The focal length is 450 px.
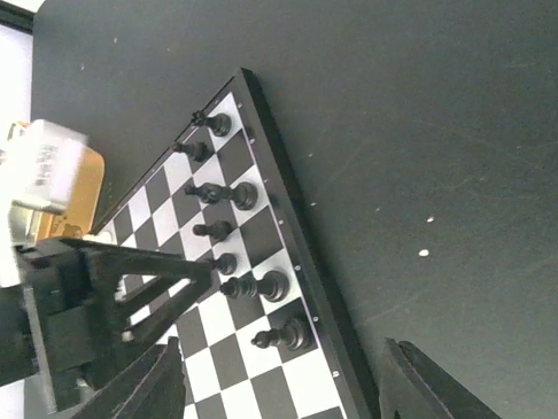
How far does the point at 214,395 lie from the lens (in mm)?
310

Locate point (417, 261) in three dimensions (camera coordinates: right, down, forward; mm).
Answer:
(72, 27, 237)

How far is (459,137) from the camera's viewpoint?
22.7 cm

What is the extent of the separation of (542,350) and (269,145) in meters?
0.190

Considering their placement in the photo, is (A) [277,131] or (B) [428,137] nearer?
(B) [428,137]

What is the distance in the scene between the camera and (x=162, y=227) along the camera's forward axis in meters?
0.372

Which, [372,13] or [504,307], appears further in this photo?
[372,13]

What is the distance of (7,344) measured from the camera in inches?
7.87

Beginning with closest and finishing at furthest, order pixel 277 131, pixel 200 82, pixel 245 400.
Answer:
pixel 245 400
pixel 277 131
pixel 200 82

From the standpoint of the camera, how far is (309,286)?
263 mm

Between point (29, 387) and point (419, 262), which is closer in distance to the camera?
point (419, 262)

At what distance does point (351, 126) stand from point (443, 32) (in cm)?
7.0

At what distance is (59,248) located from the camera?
8.78 inches

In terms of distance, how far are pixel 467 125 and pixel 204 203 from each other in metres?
0.191

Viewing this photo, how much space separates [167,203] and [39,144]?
167mm

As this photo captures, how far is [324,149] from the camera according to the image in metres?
0.285

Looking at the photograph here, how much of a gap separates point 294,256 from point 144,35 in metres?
0.319

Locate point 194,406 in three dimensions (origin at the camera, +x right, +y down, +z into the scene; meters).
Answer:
(-0.015, 0.036, 0.080)

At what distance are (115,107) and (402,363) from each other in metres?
0.478

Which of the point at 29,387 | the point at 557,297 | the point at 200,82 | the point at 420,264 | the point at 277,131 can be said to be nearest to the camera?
the point at 557,297

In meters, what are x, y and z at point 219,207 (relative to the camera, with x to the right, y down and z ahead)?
(-0.043, -0.002, 0.325)

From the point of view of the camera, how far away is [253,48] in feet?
1.118

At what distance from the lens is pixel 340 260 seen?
0.269 meters
